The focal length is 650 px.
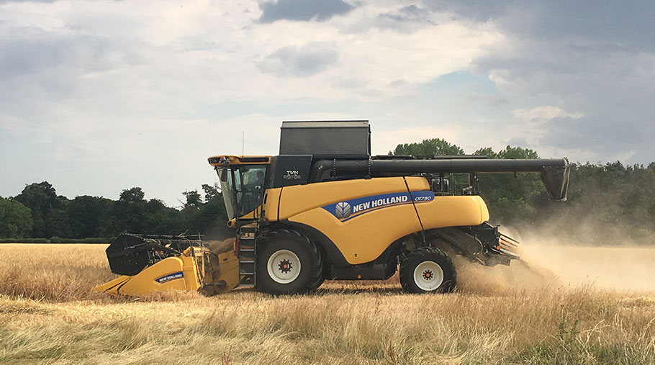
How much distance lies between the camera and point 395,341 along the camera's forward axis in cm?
671

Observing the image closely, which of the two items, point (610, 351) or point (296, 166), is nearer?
point (610, 351)

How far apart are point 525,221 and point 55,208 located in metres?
59.5

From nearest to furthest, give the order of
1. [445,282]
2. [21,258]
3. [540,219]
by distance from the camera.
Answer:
[445,282], [21,258], [540,219]

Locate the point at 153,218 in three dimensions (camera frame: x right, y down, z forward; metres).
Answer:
(-14.54, 3.01, 54.56)

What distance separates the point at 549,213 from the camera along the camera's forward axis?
132ft

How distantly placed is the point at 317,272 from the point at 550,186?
201 inches

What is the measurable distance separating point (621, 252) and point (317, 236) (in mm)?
19043

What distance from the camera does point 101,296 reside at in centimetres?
1202

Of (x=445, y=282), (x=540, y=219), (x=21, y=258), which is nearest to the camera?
(x=445, y=282)

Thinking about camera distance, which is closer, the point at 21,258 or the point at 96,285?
the point at 96,285

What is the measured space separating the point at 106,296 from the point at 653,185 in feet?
135

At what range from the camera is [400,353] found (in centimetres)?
641

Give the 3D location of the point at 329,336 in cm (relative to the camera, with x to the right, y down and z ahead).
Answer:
(2, 166, 705)

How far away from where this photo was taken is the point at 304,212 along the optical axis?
13.0 meters

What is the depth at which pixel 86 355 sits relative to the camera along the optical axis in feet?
21.7

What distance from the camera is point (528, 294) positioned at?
1089cm

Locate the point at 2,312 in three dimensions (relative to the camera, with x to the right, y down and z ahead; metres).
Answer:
(-4.69, 1.87, 9.42)

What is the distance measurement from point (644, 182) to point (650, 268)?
3214 cm

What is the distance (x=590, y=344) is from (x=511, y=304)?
173 centimetres

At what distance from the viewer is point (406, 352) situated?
21.3 ft

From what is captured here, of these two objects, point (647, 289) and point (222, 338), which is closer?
point (222, 338)

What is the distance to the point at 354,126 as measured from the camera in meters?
13.6
